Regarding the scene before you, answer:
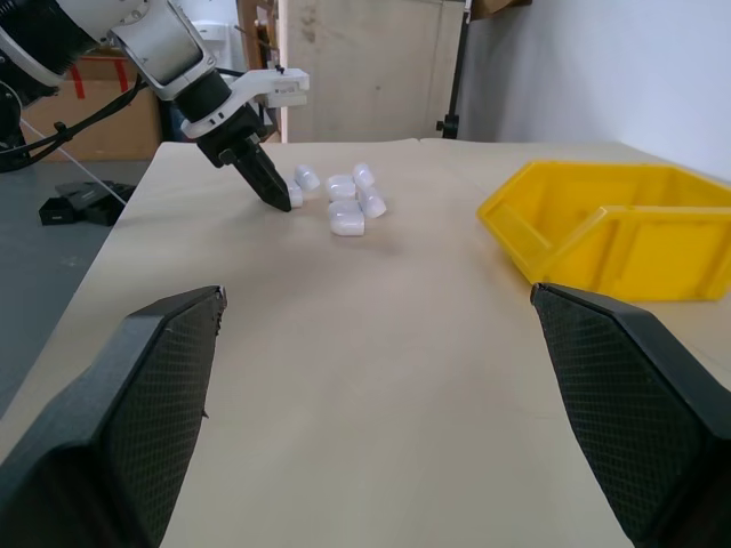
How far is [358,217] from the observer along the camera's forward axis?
42.6 cm

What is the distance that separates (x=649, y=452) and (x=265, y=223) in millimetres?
416

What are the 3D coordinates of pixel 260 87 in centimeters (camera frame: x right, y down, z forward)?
(-8.6, -16.7, 39.7)

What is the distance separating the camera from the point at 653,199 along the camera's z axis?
430 mm

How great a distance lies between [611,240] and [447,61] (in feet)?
3.310

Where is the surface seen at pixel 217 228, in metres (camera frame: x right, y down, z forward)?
(-0.136, -0.045, 0.436)

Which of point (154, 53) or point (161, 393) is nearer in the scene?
point (161, 393)

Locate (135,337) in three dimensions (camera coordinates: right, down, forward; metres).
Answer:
(-0.035, 0.010, 0.070)

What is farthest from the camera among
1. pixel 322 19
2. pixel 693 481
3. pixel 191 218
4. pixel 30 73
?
pixel 322 19

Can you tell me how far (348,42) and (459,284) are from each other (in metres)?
0.939

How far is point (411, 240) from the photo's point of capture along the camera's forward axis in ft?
1.425

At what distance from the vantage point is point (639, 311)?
0.248ft

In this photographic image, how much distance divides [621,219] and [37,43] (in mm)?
414

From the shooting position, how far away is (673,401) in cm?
6.1

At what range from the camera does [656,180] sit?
0.423 meters

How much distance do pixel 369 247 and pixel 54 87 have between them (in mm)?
276

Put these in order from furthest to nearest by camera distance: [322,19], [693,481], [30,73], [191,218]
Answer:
[322,19] > [191,218] > [30,73] > [693,481]

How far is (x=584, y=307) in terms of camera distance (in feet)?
0.271

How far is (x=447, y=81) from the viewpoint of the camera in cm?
119.0

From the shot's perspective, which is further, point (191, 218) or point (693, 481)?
point (191, 218)

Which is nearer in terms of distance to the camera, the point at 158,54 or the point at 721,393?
the point at 721,393

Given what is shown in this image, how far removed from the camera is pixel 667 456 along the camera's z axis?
0.061 metres
